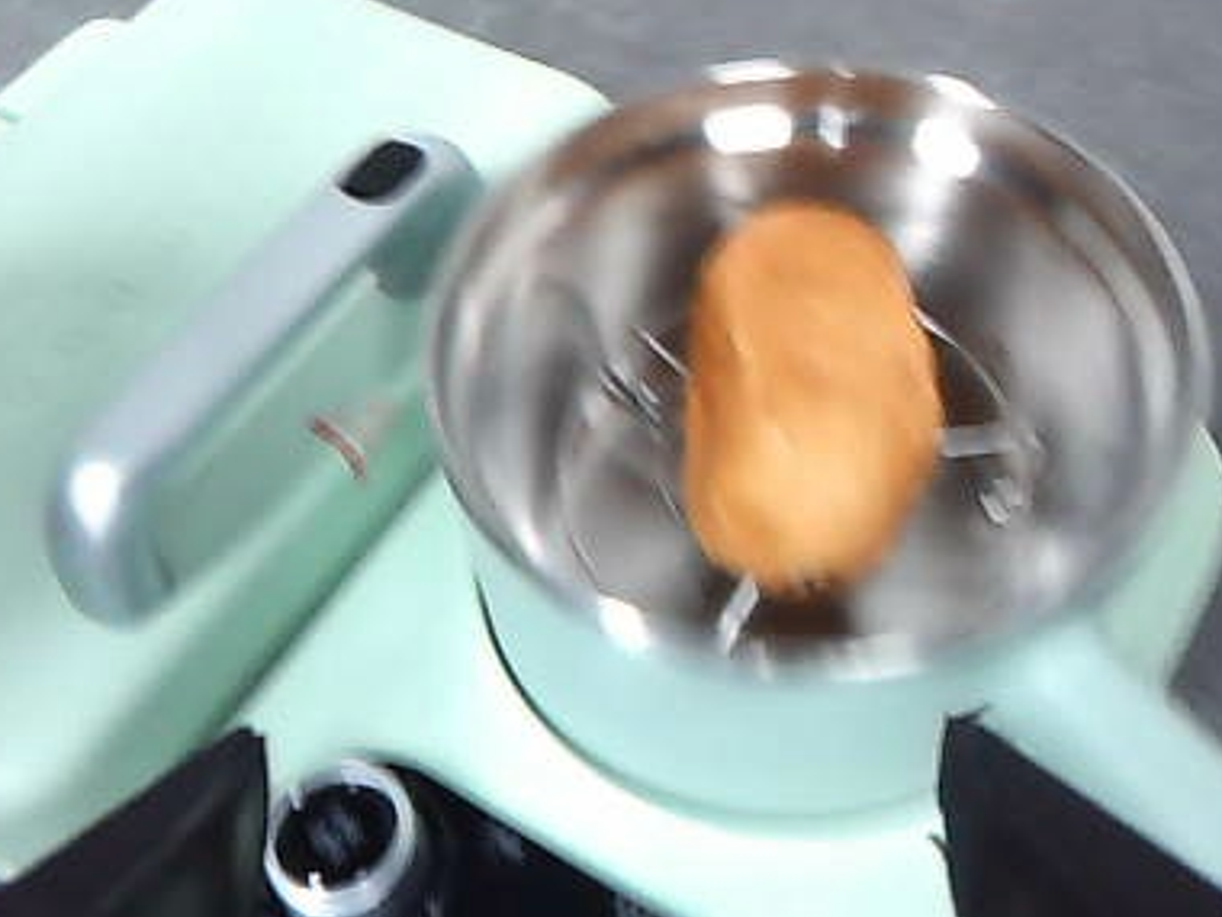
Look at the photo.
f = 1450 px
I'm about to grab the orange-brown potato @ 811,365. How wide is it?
approximately 5.3 centimeters
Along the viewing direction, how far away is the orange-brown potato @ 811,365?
approximately 29.4 centimeters
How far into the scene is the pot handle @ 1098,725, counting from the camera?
approximately 26.6 centimeters
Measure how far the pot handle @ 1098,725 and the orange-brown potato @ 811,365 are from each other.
approximately 8.7 centimeters
